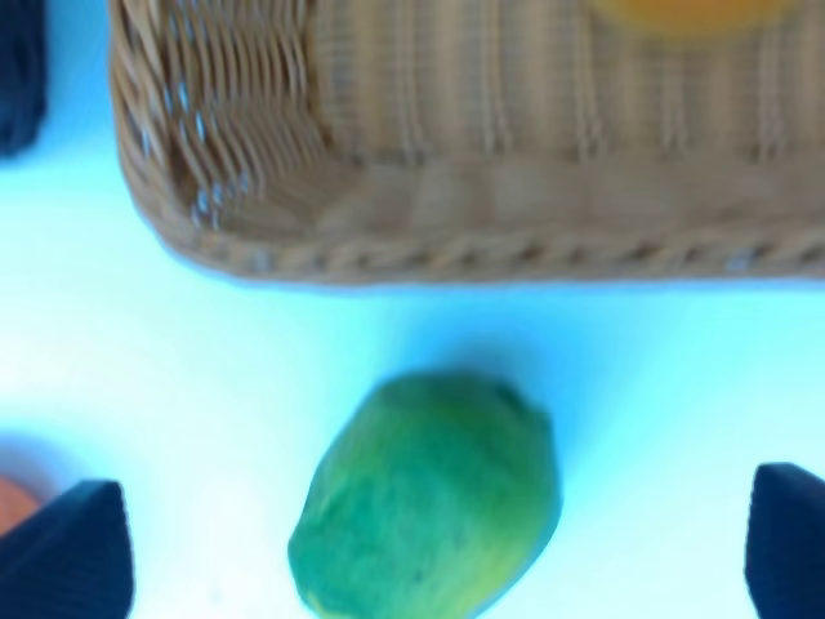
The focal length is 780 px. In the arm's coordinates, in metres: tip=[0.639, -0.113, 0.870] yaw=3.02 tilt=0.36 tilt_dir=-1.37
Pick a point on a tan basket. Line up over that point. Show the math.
Tan basket: at (451, 246)
Where the gripper would land: (454, 398)
Error right in the picture: about 0.000 m
Error up in the picture: about 0.041 m
Picture right, in the arm's axes = (cos(yaw), sin(yaw)) = (cos(3.02), sin(3.02)) = (-0.993, 0.121)
Picture up, in the arm's axes = (-sin(yaw), cos(yaw)) = (-0.121, -0.993)
Move = error right * picture right + error up * picture up = 0.000 * (-0.993, 0.121) + 0.041 * (-0.121, -0.993) = (-0.005, -0.041) m
Target = tip + move = (0.639, -0.113) + (-0.005, -0.041) = (0.634, -0.154) m
Length of the move = sqrt((-0.005)^2 + (-0.041)^2) = 0.041 m
Already lined up (within 0.02 m)? 0.041 >= 0.02, so no
